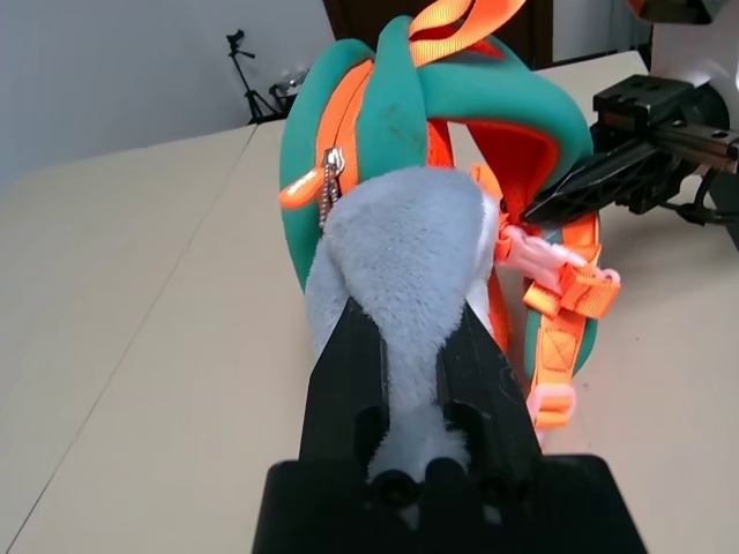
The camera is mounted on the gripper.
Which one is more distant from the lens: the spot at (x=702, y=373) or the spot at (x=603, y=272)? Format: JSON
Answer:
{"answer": "spot at (x=702, y=373)"}
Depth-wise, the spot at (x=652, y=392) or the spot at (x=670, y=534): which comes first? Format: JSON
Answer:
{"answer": "spot at (x=670, y=534)"}
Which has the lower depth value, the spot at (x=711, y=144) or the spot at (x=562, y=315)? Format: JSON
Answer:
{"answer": "spot at (x=711, y=144)"}
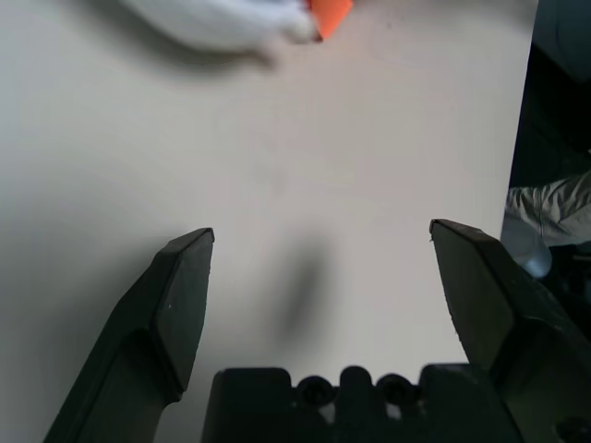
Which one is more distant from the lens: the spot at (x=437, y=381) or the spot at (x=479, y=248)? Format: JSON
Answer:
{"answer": "spot at (x=479, y=248)"}
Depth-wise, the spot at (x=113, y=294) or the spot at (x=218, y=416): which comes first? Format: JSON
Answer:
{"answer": "spot at (x=218, y=416)"}
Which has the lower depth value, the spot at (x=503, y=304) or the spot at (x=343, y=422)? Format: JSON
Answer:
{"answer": "spot at (x=343, y=422)"}
